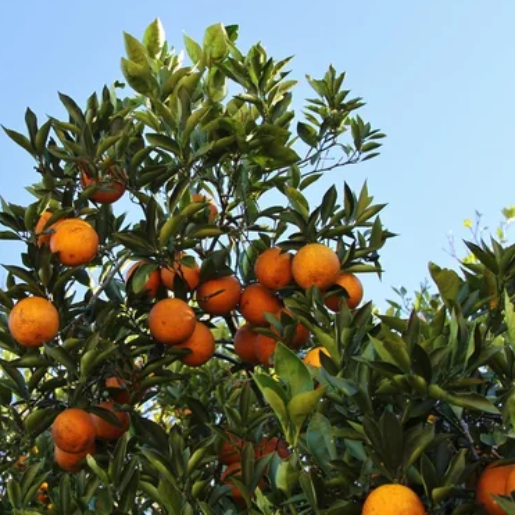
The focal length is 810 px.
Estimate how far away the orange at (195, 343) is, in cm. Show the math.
Opposite edges: (210, 328), (182, 362)
True span ≈ 16.0 cm
Apparent span = √((210 - 182)² + (362 - 328)²) = 44 px
Depth = focal length · true span / apparent span = 810 · 16.0 / 44 = 294.5 cm
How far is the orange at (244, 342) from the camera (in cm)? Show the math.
Opposite edges: (244, 324), (248, 363)
True span ≈ 14.5 cm
Apparent span = √((248 - 244)² + (363 - 324)²) = 39 px
Depth = focal length · true span / apparent span = 810 · 14.5 / 39 = 301.2 cm
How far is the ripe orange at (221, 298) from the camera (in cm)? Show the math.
Opposite edges: (196, 295), (241, 295)
True span ≈ 16.6 cm
Apparent span = 241 - 196 = 45 px
Depth = focal length · true span / apparent span = 810 · 16.6 / 45 = 298.8 cm
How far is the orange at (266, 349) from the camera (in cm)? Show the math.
Opposite edges: (265, 335), (265, 365)
True span ≈ 10.9 cm
Apparent span = 365 - 335 = 30 px
Depth = focal length · true span / apparent span = 810 · 10.9 / 30 = 294.3 cm
